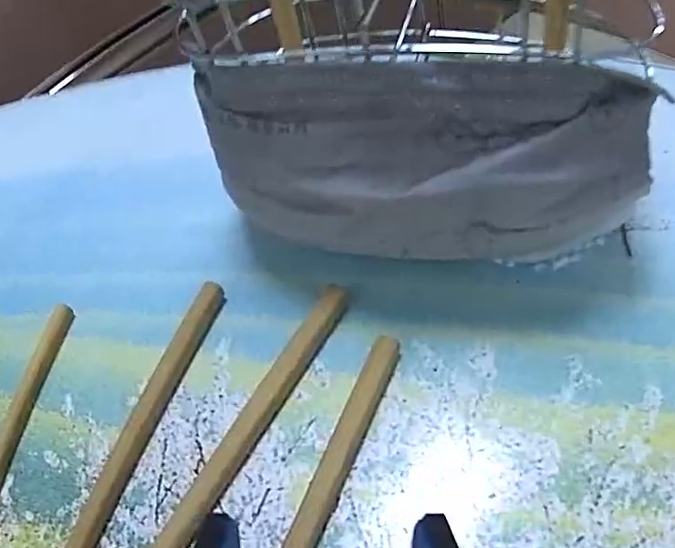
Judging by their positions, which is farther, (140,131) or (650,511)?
(140,131)

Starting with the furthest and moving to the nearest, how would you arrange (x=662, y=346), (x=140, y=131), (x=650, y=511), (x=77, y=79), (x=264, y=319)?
(x=77, y=79) → (x=140, y=131) → (x=264, y=319) → (x=662, y=346) → (x=650, y=511)

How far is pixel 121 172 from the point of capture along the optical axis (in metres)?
0.255

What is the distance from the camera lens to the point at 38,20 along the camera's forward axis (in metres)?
0.402

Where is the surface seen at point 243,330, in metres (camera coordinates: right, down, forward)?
(-0.031, 0.018, 0.182)

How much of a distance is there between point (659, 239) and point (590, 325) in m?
0.050

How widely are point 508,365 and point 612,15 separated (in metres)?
1.041

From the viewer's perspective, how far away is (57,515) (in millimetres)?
150

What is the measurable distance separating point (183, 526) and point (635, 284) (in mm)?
159

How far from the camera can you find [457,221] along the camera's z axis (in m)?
0.152

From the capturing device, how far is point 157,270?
208 mm

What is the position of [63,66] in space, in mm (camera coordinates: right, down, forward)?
(-241, -199, 441)

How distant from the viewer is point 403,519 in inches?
5.27

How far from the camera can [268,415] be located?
0.523 ft

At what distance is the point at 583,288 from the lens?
16.9cm

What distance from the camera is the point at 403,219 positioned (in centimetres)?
15.5

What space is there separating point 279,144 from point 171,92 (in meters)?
0.175

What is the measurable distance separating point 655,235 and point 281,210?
0.426 ft

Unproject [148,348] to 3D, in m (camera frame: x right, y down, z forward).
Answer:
(-0.065, 0.024, 0.185)

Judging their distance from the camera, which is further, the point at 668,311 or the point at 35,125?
the point at 35,125

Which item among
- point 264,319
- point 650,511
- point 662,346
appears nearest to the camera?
point 650,511

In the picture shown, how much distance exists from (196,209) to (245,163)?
68 mm

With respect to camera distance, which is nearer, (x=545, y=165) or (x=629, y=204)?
(x=545, y=165)
